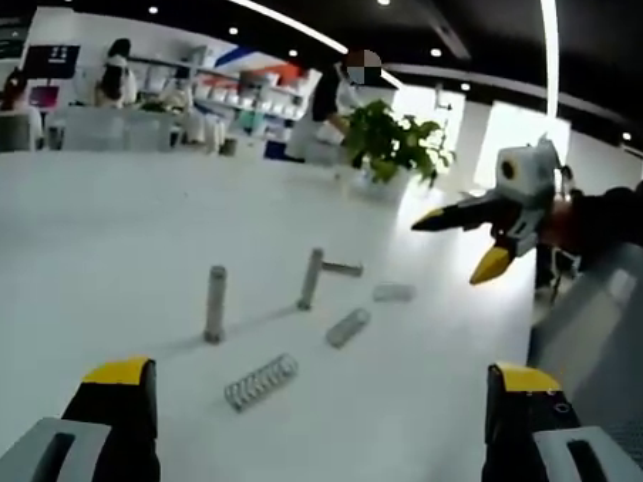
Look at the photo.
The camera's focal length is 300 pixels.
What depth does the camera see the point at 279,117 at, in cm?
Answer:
478.9 centimeters
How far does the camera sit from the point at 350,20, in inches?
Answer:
133.4 inches
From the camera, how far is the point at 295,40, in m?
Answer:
4.424 meters
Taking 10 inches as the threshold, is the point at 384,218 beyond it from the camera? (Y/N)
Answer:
Y
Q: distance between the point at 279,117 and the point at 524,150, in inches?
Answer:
197.6 inches
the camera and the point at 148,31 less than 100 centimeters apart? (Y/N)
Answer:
N
